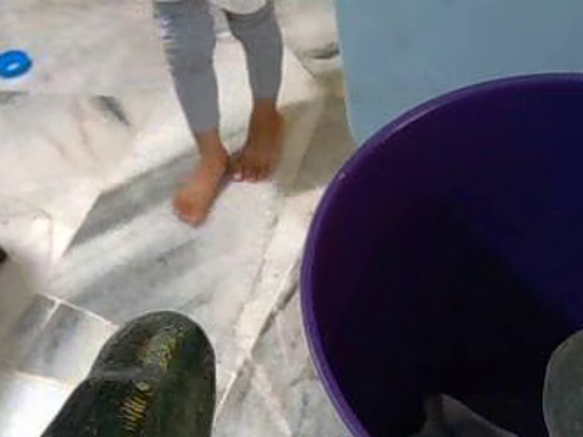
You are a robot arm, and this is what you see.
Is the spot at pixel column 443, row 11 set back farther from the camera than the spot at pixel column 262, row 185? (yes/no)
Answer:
no
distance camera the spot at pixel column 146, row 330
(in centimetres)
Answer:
around 9.2 cm
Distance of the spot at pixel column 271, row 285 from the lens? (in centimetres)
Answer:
around 105.3 cm
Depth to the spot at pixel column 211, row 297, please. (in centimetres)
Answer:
around 105.0 cm
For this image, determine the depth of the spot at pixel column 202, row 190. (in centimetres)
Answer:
around 116.4 cm
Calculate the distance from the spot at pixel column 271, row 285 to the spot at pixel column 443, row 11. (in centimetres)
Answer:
around 63.1 cm
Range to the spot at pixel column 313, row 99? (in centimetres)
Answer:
around 132.5 cm
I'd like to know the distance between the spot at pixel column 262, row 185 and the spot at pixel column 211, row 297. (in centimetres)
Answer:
around 23.3 cm
